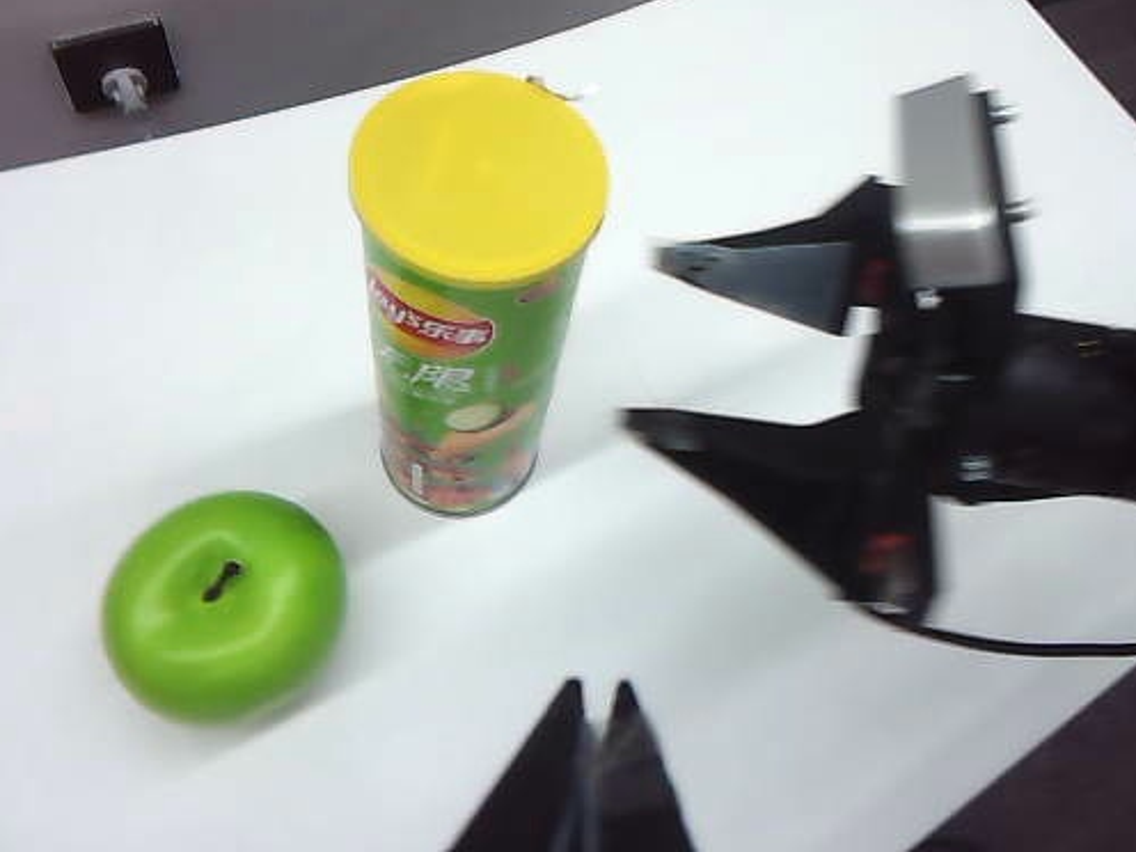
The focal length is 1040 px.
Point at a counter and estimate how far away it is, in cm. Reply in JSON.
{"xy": [814, 53], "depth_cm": 63.7}
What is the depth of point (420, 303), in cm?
29.7
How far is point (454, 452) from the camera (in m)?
0.389
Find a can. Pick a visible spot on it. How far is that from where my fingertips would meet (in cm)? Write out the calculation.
Where the fingertips would meet: pixel (593, 721), depth ~ 9.5 cm
Can: pixel (475, 305), depth ~ 29.3 cm
Forward = object depth - fingertip depth = 29.3 - 9.5 = 19.8 cm
Right of the fingertips ~ -5.3 cm
Down from the fingertips ~ -3.8 cm
Distance = sqrt(forward**2 + right**2 + down**2) = sqrt(19.8**2 + (-5.3)**2 + (-3.8)**2) = 20.8 cm
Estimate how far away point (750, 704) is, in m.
0.435
